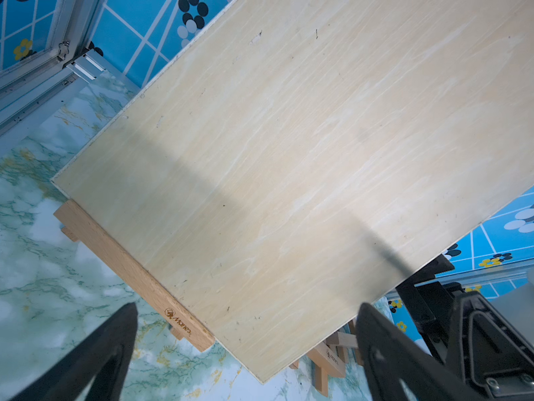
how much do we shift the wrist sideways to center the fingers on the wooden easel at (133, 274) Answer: 10.6 cm left
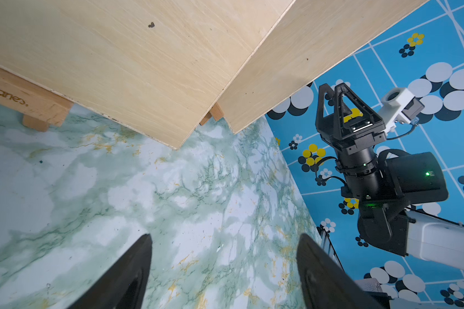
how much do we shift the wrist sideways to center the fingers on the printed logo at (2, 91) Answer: 17.4 cm left
